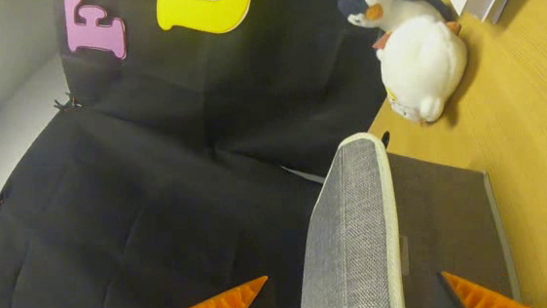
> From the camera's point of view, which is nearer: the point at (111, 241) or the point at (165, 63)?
The point at (111, 241)
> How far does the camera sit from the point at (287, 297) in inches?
Approximately 34.6 inches
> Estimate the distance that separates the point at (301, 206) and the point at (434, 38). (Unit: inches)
Approximately 32.9 inches
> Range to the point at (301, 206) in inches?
Approximately 43.7 inches
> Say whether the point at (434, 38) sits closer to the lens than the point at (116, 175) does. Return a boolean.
True
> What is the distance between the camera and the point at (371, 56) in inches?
Approximately 32.2 inches
